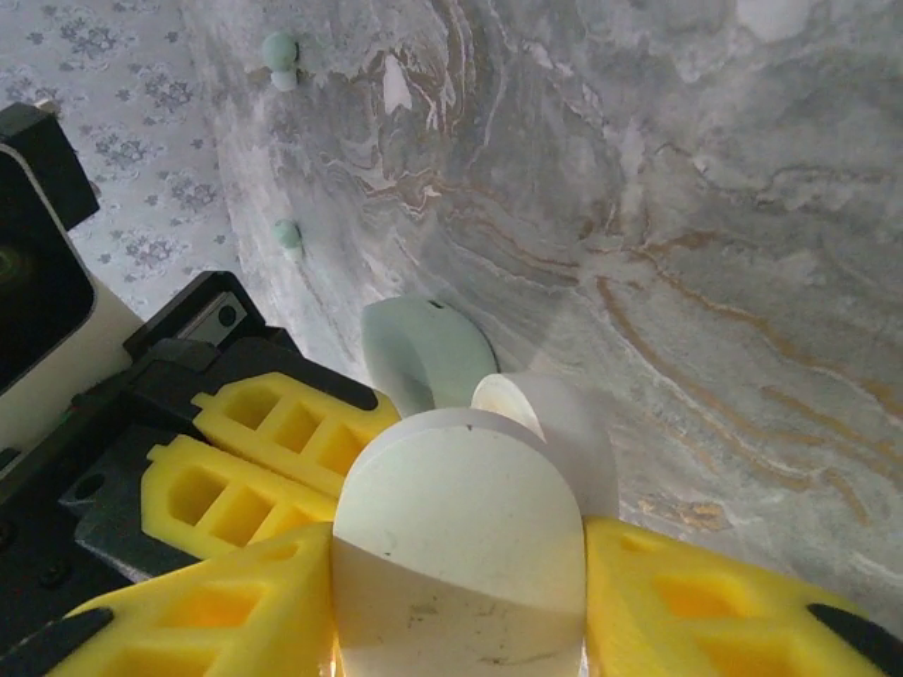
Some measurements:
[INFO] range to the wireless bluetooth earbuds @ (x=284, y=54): 25.3 cm
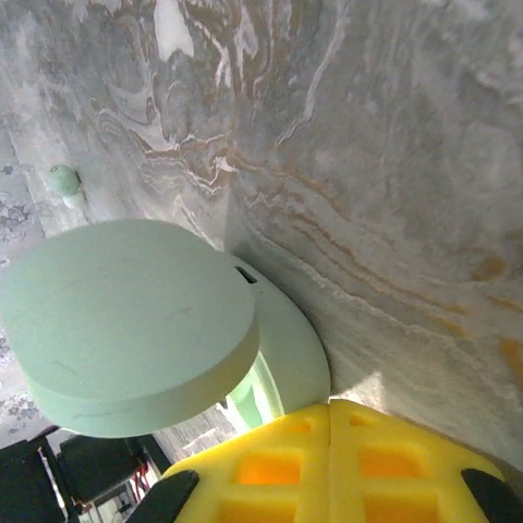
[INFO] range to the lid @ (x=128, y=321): 7.2 cm
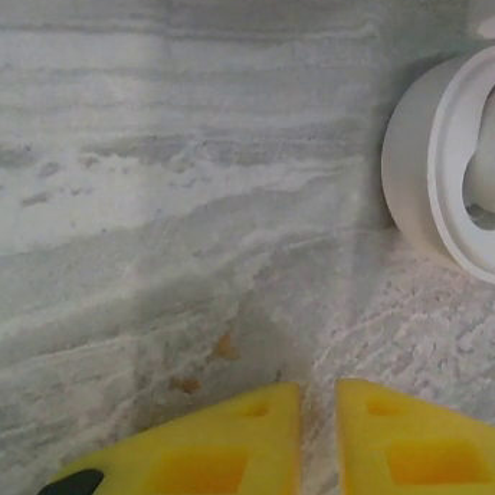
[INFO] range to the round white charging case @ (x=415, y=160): 9.0 cm
